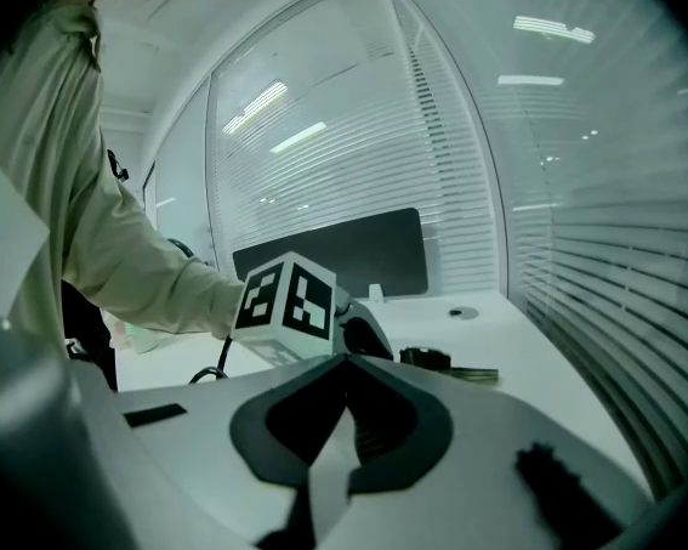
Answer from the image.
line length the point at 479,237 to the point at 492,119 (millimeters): 323
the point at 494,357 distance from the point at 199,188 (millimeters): 1465
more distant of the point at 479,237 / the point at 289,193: point at 289,193
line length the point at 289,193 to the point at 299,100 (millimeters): 388
